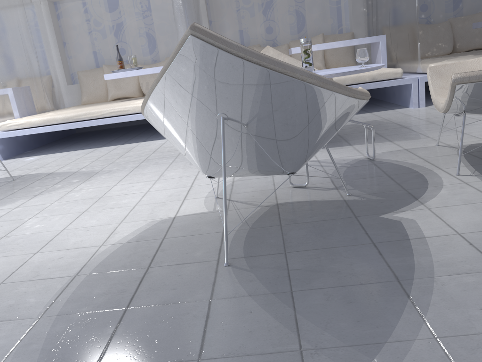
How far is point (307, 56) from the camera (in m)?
2.244
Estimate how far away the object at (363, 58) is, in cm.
213.9
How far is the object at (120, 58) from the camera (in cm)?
507.6
